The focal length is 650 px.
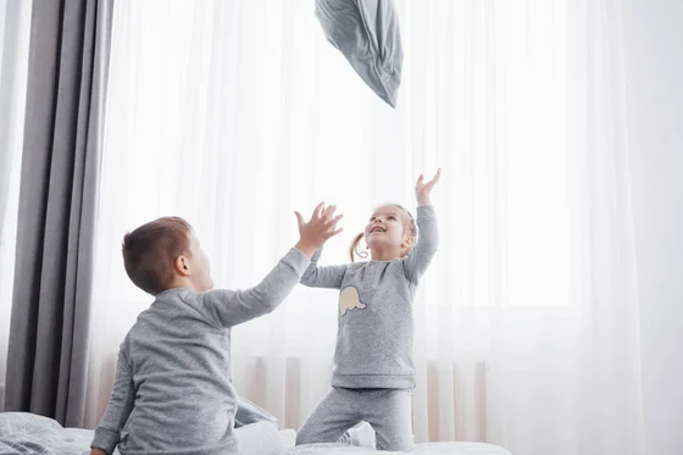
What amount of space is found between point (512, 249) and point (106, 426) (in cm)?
170

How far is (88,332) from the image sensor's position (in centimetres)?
250

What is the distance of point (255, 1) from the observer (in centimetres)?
269

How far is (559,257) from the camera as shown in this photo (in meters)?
2.54

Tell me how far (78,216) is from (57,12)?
888mm

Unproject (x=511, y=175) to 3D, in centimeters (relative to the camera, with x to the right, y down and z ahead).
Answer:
(67, -21, 256)

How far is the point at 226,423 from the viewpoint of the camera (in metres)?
1.31

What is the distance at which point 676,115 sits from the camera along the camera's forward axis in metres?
2.59

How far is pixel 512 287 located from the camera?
2.51 meters

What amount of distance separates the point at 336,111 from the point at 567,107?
0.92 m

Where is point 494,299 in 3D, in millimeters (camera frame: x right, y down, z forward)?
(576, 271, 2455)

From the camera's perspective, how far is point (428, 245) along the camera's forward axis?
1766 millimetres

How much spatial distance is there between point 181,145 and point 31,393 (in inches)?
44.7

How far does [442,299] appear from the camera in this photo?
2.47 metres

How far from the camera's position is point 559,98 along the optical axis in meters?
2.58

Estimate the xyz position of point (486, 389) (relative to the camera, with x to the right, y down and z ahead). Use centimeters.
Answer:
(54, 61, 246)

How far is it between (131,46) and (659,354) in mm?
2461

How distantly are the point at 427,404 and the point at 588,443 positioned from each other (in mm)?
608
